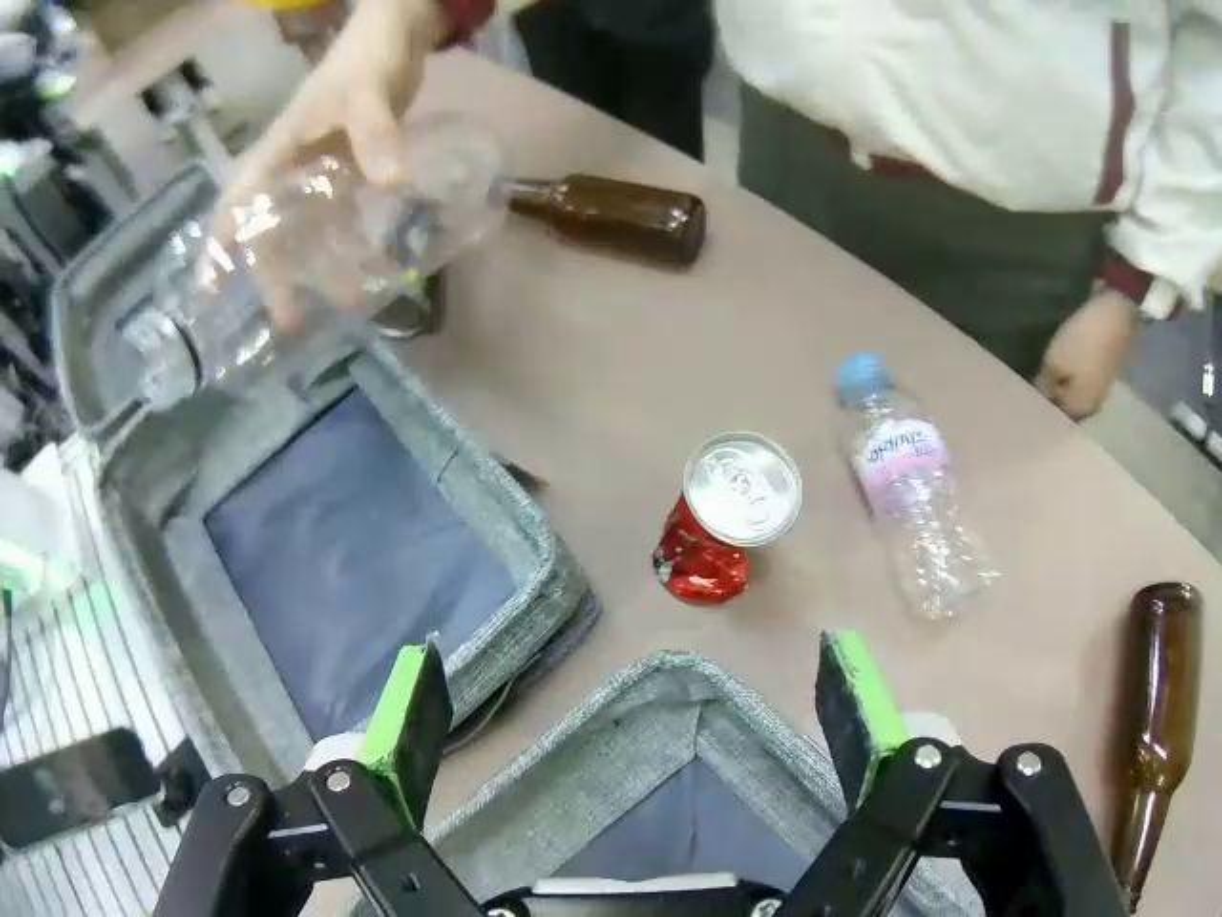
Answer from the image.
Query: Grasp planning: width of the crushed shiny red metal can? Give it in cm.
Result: Roughly 4.4 centimeters
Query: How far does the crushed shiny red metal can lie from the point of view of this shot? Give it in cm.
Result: Roughly 29.2 centimeters
